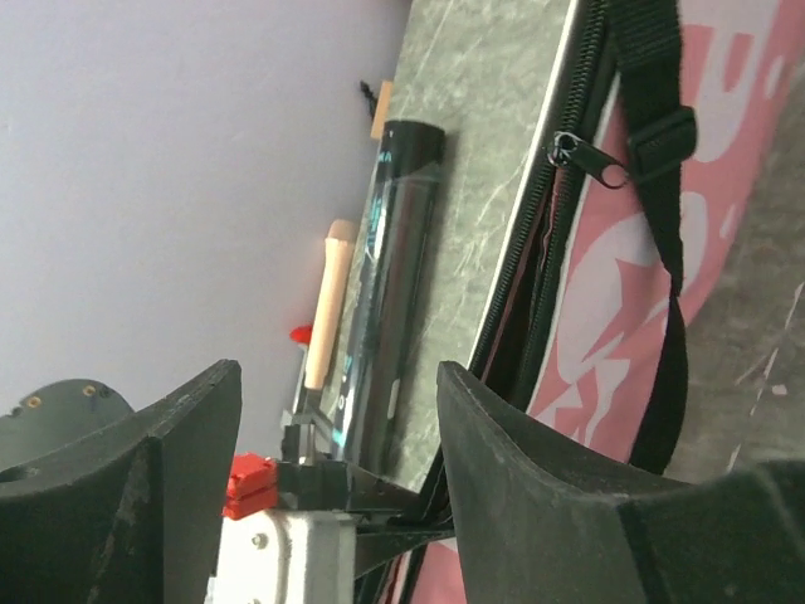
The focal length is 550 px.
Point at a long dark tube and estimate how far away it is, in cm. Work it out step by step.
Pixel: (408, 173)
Endpoints: (360, 291), (414, 300)
Size in pixels = sqrt((414 - 360)^2 + (300 - 291)^2) = 55 px
Real size: about 6.0 cm
Distance from the camera = focal length * real size / size in pixels = 550 * 6.0 / 55 = 60.0 cm
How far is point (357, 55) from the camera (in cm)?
72.1
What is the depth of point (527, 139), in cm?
49.3
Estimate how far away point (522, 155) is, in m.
0.496
